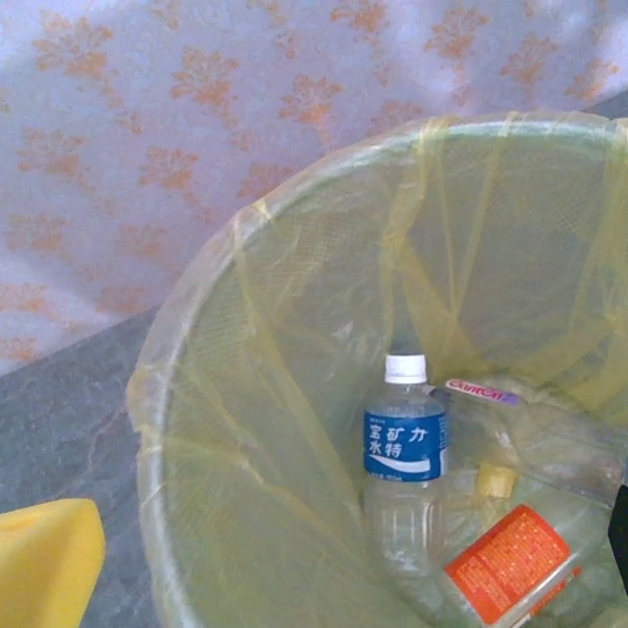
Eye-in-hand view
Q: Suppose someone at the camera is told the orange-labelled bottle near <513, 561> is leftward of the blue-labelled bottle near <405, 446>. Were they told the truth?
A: no
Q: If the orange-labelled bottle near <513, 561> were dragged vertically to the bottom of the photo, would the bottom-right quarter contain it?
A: yes
